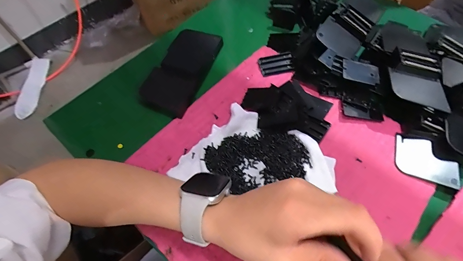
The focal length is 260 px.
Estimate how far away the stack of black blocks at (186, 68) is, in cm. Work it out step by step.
Edge pixels: (201, 31), (157, 111)
Actual size ≈ 14.2 cm
Apparent size = √((201 - 157)² + (111 - 31)²) = 91 px
Depth = focal length · actual size / apparent size = 260 · 14.2 / 91 = 40.6 cm
